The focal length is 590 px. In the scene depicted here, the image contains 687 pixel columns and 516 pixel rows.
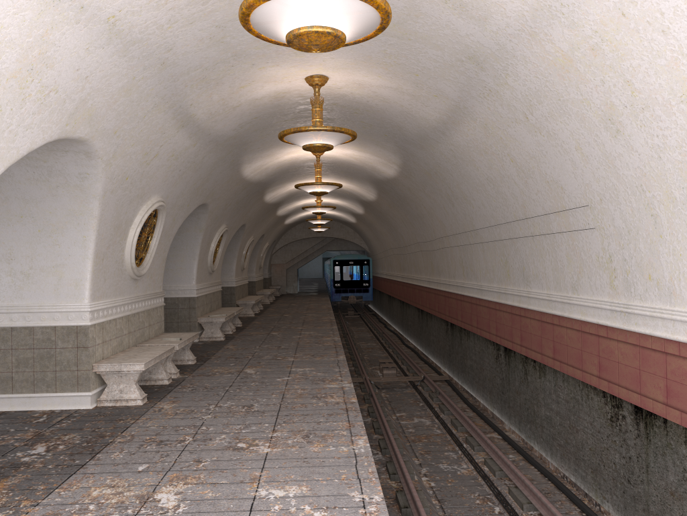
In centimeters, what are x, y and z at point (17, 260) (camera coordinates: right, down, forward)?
(-379, 3, 692)

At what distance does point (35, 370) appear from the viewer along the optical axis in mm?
6940

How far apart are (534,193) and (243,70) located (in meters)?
3.71

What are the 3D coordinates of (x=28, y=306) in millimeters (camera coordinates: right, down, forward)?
(-3672, 559, 6935)

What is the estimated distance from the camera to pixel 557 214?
675 cm

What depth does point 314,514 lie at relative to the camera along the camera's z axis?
3.90 metres

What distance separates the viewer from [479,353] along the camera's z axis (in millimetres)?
11219

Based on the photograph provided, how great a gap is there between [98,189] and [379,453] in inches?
199

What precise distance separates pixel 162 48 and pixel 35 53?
1.39 metres

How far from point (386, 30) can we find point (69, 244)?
429cm

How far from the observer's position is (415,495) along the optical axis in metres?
6.23

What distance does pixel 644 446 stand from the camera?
18.1 ft

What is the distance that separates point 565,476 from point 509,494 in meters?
0.88

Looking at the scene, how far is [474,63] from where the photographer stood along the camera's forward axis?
5863 millimetres

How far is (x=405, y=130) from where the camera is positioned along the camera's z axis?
9272mm

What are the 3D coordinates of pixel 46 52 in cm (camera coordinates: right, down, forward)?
(-211, -146, 423)

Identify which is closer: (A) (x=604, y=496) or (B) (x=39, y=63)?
(B) (x=39, y=63)

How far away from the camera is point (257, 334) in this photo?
14132 millimetres

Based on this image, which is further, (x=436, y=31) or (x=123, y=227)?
(x=123, y=227)

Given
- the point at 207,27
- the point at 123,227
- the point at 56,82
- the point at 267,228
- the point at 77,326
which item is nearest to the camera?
the point at 56,82

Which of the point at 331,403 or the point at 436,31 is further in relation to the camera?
the point at 331,403

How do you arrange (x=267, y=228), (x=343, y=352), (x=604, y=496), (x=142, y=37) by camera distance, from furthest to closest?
1. (x=267, y=228)
2. (x=343, y=352)
3. (x=604, y=496)
4. (x=142, y=37)

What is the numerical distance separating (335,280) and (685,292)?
2612 cm
